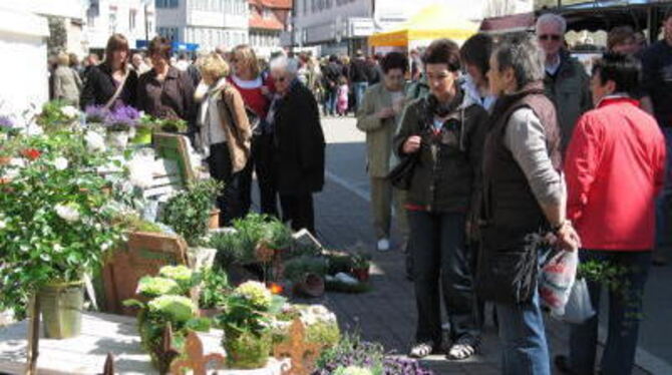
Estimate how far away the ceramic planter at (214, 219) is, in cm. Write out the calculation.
Edges: (213, 208), (213, 228)
Physical size ~ 15.8 cm
Size in pixels = 228 - 208 = 20 px
Focal length ~ 1010 px
Distance from the camera = focal length * physical size / size in pixels = 1010 * 15.8 / 20 = 797.9 cm
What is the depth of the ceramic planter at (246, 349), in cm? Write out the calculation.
Edges: (223, 347), (270, 347)
Physical size ~ 20.1 cm
Size in pixels = 270 - 223 = 47 px
Distance from the camera = focal length * physical size / size in pixels = 1010 * 20.1 / 47 = 431.9 cm
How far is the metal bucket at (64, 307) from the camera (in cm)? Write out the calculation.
Edges: (62, 283), (62, 339)
Physical size ~ 25.9 cm
Size in pixels = 339 - 283 = 56 px
Distance from the camera = focal length * physical size / size in pixels = 1010 * 25.9 / 56 = 467.1 cm
